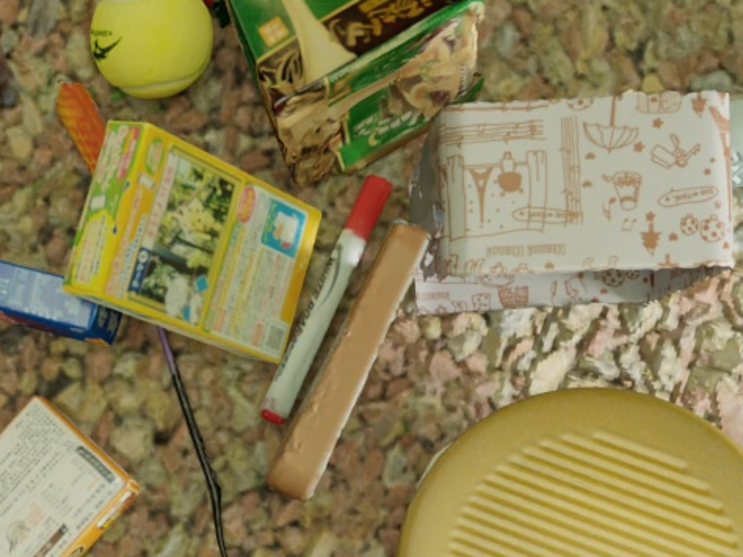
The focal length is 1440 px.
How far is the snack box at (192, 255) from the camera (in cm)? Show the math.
Endpoints: (83, 205), (304, 280)
Real span ≈ 11.9 cm
Span in the image = √((304 - 83)² + (280 - 205)²) = 233 px
Depth = focal length × real span / span in the image = 1440 × 11.9 / 233 = 73.5 cm
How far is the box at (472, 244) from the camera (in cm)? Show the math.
Endpoints: (273, 458), (731, 202)
Real span ≈ 25.4 cm
Span in the image = √((731 - 273)² + (458 - 202)²) = 525 px
Depth = focal length × real span / span in the image = 1440 × 25.4 / 525 = 69.7 cm
